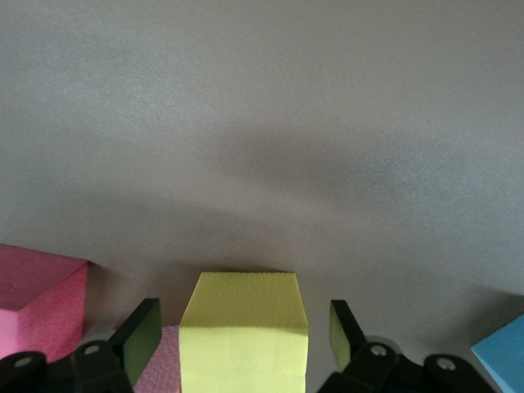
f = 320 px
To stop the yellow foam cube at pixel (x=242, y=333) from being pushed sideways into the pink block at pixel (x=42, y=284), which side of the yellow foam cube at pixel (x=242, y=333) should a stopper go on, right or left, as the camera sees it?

left

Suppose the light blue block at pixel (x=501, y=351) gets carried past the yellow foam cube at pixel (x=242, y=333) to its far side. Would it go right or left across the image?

left

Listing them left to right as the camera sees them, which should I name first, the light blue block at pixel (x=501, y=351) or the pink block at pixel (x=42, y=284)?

the pink block

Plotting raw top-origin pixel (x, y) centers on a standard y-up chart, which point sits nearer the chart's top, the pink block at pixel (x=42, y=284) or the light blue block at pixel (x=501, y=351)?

the light blue block

